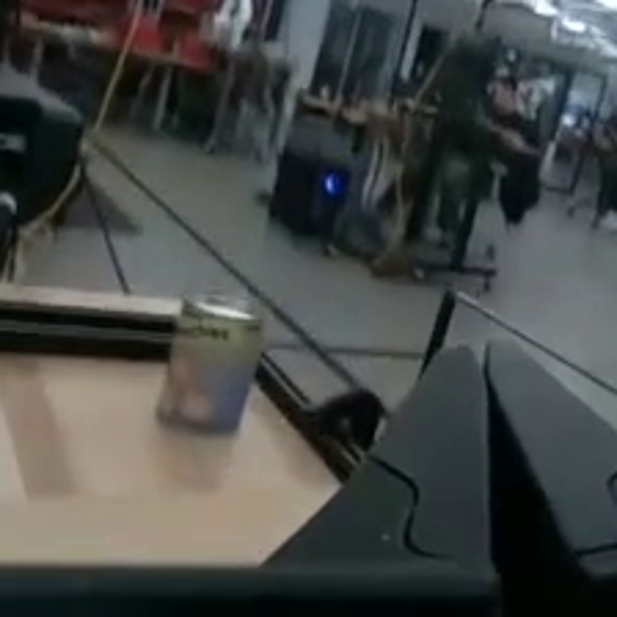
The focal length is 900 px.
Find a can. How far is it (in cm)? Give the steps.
Position in the image: (218, 331)
Edges: (197, 432), (228, 298)
Size in the image = sqrt((228 - 197)**2 + (432 - 298)**2) = 138 px
Real size ~ 10.5 cm
Distance from the camera = focal length * real size / size in the image = 900 * 10.5 / 138 = 68.5 cm
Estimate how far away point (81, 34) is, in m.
4.993
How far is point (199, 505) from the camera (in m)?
0.503
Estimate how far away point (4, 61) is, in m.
1.498
